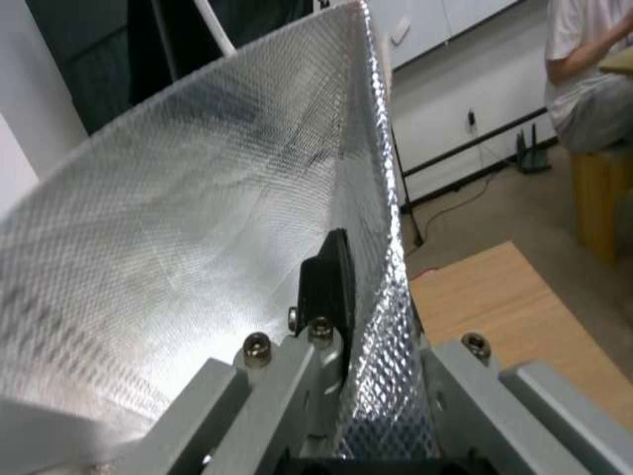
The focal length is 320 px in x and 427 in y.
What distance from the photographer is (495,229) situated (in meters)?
2.017

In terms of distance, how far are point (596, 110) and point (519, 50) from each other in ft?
4.179

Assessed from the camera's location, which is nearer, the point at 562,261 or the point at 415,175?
the point at 562,261

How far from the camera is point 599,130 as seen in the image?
51.80 inches

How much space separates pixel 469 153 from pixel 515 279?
229.9cm

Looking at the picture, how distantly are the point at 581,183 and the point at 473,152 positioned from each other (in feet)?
3.670

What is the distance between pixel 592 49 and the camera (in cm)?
121.7

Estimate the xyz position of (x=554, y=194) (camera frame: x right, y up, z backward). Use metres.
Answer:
(1.528, 0.221, -2.033)

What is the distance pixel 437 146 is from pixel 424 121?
0.190 meters

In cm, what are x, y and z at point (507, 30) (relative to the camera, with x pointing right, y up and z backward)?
(138.0, 114.3, -229.0)

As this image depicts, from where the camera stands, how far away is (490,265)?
1.903 ft

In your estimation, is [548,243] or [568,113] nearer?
[568,113]

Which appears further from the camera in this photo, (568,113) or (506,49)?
(506,49)

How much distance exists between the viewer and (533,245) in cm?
176.6

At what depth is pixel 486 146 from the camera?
2534mm

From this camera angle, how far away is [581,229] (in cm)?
156.7

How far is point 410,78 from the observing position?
2.434m
